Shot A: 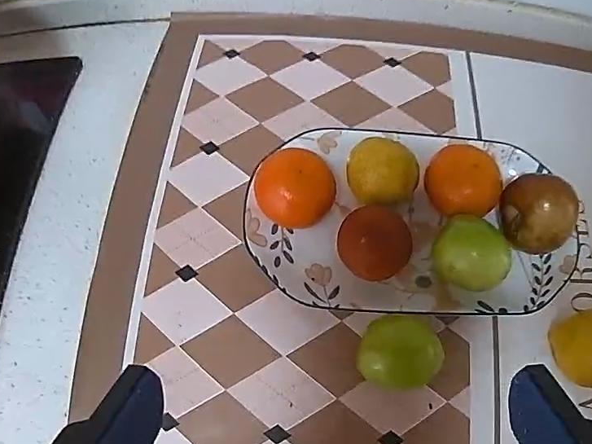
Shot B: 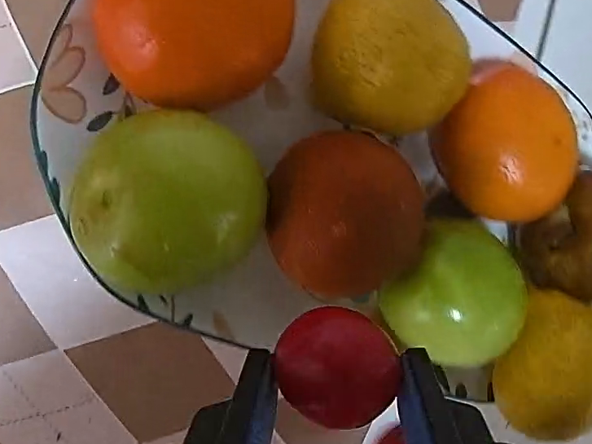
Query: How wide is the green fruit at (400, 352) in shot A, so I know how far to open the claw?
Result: around 61 mm
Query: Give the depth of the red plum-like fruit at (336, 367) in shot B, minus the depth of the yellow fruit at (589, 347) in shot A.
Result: -215 mm
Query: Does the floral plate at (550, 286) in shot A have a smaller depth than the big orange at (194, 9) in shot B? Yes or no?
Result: no
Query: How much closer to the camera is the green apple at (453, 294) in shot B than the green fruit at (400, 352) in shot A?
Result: 155 mm
